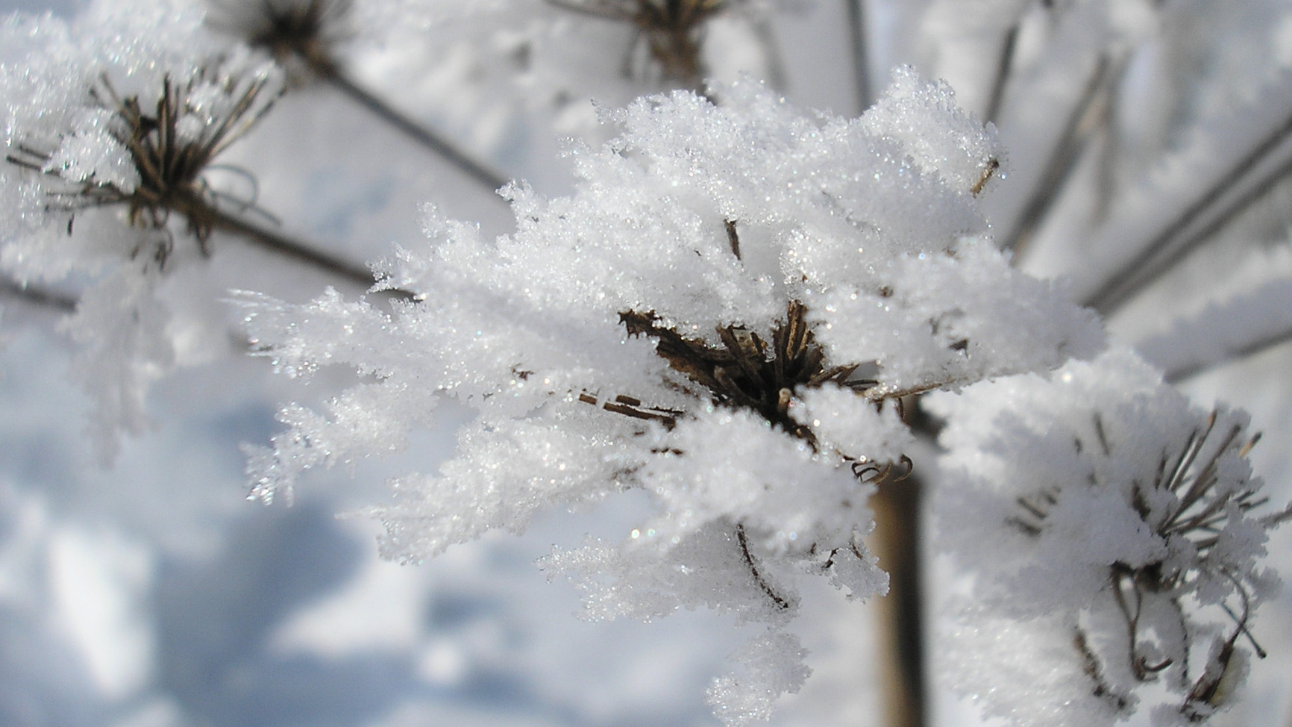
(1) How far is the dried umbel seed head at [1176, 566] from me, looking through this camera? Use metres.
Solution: 0.07 metres
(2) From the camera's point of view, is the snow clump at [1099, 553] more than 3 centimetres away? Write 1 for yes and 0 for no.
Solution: 1
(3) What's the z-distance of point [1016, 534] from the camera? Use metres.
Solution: 0.07 metres
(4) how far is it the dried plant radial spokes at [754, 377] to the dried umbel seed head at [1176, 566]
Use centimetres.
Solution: 3 centimetres
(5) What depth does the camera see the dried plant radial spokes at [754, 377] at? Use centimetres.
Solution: 6 centimetres
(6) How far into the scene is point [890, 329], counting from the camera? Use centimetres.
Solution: 5 centimetres
